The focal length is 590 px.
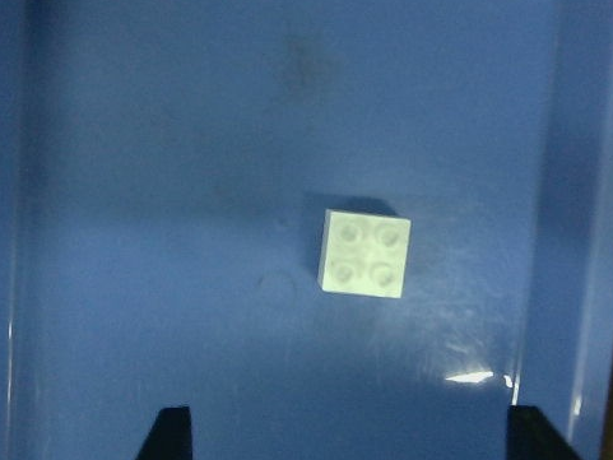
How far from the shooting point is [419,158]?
9.83 inches

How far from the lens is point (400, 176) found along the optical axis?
25.0cm

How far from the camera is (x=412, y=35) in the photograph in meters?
0.243

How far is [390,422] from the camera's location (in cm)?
26.2

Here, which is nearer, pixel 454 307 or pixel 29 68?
pixel 29 68

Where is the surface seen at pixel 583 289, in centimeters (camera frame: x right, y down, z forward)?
(10.8, 2.3, 23.2)

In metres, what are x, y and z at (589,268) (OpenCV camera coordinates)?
(0.110, 0.015, 0.229)

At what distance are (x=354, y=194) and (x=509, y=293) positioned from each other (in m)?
0.081

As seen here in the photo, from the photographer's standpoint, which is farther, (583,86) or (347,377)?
(347,377)

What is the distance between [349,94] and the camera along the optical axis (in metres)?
0.245

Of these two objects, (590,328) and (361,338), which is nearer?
(590,328)

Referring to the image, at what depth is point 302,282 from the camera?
9.94 inches

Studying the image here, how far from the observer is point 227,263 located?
0.818 feet

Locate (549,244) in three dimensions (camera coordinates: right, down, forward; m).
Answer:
(0.102, 0.006, 0.248)

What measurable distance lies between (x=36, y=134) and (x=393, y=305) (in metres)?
0.164

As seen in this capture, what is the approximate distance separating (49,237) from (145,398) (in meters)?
0.079

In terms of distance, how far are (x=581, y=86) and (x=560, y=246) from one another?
2.56 inches

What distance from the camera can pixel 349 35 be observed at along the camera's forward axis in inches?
9.52

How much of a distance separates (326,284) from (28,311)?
124mm

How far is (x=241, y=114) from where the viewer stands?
0.243m

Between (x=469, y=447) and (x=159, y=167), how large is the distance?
0.182 metres
